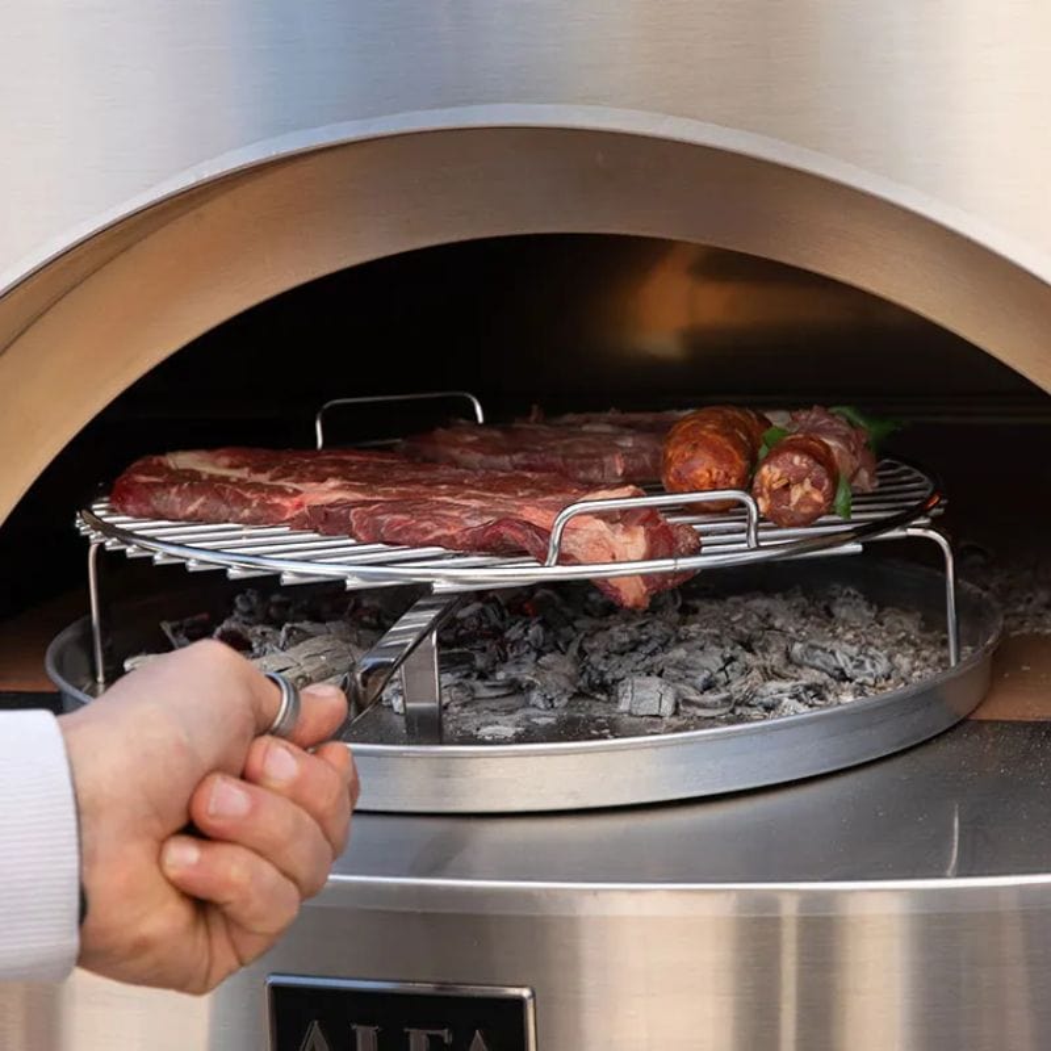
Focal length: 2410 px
Prompt: If you measured straight from the round metal pan located at (x=658, y=753) to the sausage located at (x=712, y=452) with a ruler, what would you get?
Response: 24.3 cm

Prompt: In the real world, how wide is the sausage located at (x=712, y=452)?
Response: 4.9 cm

Prompt: How much is the distance from the round grill rack located at (x=459, y=569) to the marbled meat located at (x=403, y=507)?
Response: 13.1 cm

Prompt: Which is nearest the camera out of the round metal pan and the sausage located at (x=712, y=452)?
Response: The round metal pan

Prompt: real length of the marbled meat located at (x=403, y=507)?
Response: 29.5 cm

